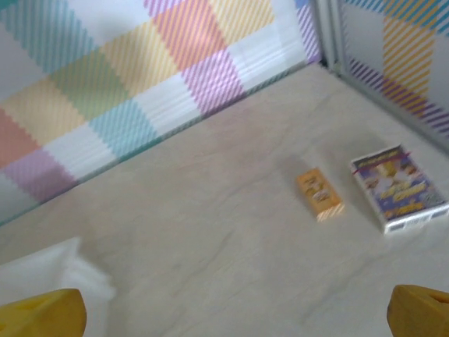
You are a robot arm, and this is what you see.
Q1. Tell me if the small orange box at x=320, y=193 is wider than 2 in.
A1. nope

Q2. Based on this photo, what's the distance between the printed card box at x=401, y=187 and the small orange box at x=320, y=193 in inches?
A2. 3.0 in

Q3. How wide is the printed card box at x=401, y=187, so I know how far to open the claw in inches?
A3. 2.3 in

